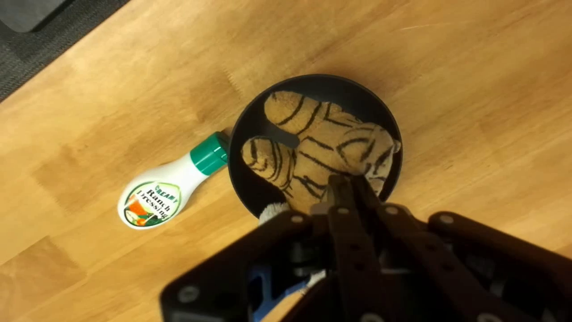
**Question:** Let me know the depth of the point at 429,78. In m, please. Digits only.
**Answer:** 0.353

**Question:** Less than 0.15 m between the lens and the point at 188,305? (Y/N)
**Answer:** Y

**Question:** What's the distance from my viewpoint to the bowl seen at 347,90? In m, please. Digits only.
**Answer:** 0.305

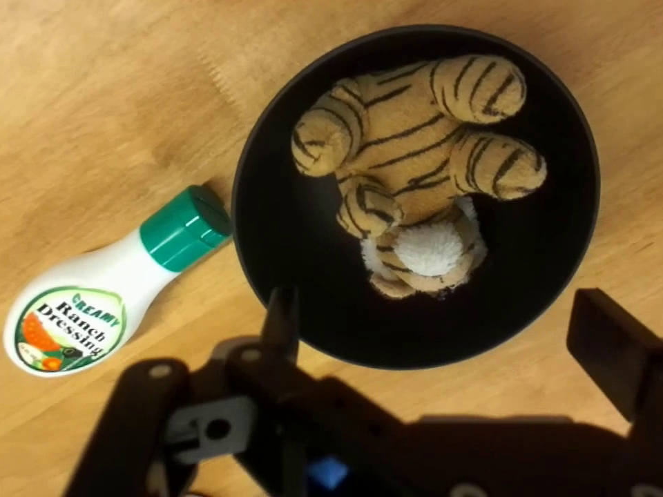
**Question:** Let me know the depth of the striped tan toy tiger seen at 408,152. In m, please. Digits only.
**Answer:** 0.230

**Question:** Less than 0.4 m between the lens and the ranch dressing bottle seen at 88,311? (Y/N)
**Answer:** Y

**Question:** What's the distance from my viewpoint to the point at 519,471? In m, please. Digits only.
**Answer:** 0.083

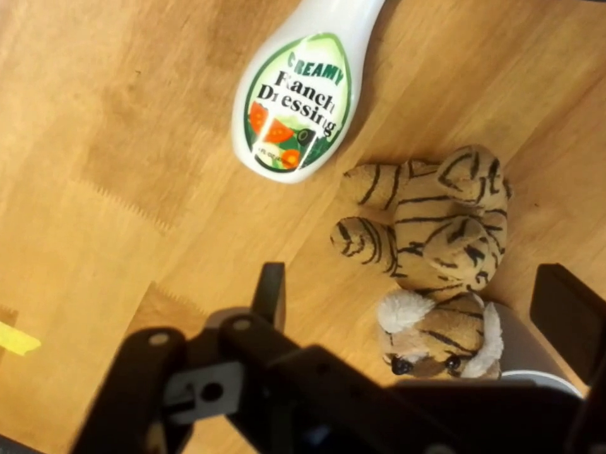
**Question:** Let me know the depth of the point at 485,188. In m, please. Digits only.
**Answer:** 0.198

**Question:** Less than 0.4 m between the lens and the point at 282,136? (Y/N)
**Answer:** Y

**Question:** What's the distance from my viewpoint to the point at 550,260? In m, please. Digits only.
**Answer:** 0.298

